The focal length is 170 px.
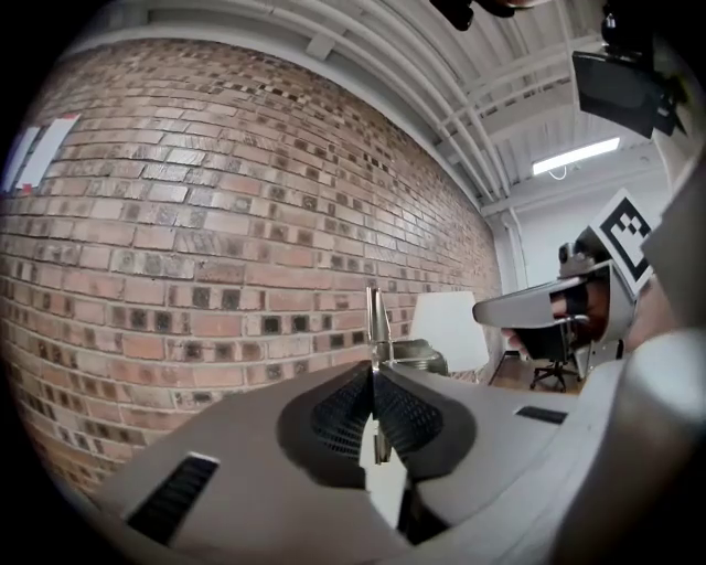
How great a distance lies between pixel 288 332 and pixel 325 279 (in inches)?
7.03

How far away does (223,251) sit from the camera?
0.318 meters

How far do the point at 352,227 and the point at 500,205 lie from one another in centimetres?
256.8

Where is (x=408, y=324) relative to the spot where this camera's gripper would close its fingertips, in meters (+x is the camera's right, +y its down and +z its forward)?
(0.191, 0.142, 0.566)

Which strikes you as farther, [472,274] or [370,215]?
[472,274]

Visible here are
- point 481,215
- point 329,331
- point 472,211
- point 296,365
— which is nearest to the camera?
point 296,365

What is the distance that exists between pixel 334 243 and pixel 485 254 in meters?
2.145

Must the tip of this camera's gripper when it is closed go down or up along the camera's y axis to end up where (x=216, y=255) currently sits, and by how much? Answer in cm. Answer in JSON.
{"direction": "up", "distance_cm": 10.7}

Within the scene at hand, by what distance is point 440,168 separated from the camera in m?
1.272

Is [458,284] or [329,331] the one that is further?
[458,284]

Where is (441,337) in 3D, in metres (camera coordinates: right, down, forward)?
(0.168, 0.122, 0.318)

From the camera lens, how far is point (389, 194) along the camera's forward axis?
2.369ft

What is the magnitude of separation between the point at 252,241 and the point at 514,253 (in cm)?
320.8

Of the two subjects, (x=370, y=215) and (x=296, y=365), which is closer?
(x=296, y=365)

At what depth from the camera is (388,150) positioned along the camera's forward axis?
789 mm

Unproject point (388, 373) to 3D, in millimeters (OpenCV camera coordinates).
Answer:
(16, 55, 88)

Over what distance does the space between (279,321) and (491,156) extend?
7.065 feet

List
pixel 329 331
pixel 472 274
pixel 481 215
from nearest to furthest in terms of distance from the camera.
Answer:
pixel 329 331 → pixel 472 274 → pixel 481 215

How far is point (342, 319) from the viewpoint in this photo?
1.608 ft

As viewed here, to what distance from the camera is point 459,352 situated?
291 mm

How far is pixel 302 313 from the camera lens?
0.420 m

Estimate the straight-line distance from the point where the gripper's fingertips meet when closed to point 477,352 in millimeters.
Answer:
309

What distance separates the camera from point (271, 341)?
36.1cm

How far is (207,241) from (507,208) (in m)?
2.997

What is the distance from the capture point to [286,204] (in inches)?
16.69

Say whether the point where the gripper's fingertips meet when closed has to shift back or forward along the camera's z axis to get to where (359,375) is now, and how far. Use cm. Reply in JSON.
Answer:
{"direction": "back", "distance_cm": 2.0}

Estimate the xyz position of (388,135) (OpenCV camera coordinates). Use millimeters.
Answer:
(167, -879, 825)
